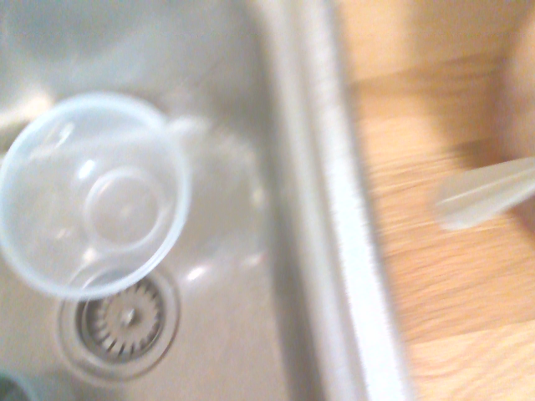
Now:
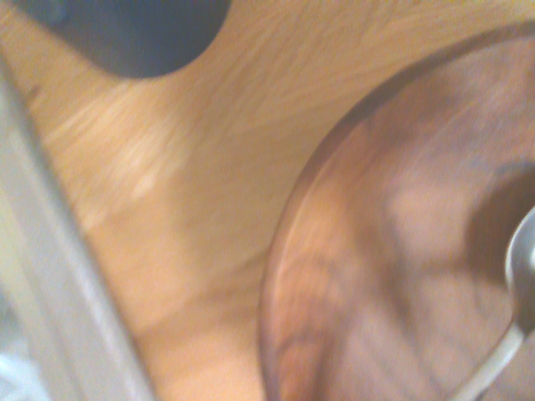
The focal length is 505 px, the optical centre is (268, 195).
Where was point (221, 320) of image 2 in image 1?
[420, 90]
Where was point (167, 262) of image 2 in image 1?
[391, 43]
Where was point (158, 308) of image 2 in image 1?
[375, 70]
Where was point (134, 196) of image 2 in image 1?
out of view
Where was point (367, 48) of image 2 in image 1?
out of view
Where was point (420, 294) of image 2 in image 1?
out of view
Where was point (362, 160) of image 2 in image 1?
out of view
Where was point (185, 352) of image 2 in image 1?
[387, 104]
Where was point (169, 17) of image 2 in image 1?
out of view
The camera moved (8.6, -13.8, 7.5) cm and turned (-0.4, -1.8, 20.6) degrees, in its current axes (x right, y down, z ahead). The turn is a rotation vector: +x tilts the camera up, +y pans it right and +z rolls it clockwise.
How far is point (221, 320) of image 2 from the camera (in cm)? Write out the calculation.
Same point in image 1: (420, 90)
Lens distortion: small
Corrected for the turn = (420, 90) rotated by (0.4, 1.8, -20.6) degrees = (389, 35)
Parallax in y = 35 - 320 = -285 px
Pixels from centre = 35 - 195 = -160 px
Depth = (focal length · move down - pixels from centre · move ahead) / parallax = (505 · (-13.8) - (-160) · 7.5) / (-285) = (-6969 - (-1200)) / (-285) = -5769 / (-285) = 20.2 cm
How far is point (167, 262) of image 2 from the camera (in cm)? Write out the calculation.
Same point in image 1: (391, 43)
Lens distortion: small
Corrected for the turn = (391, 43) rotated by (0.4, 1.8, -20.6) degrees = (345, 2)
Parallax in y = 2 - 262 = -260 px
Pixels from centre = 2 - 195 = -193 px
Depth = (focal length · move down - pixels from centre · move ahead) / parallax = (505 · (-13.8) - (-193) · 7.5) / (-260) = (-6969 - (-1447.5)) / (-260) = -5521.5 / (-260) = 21.2 cm
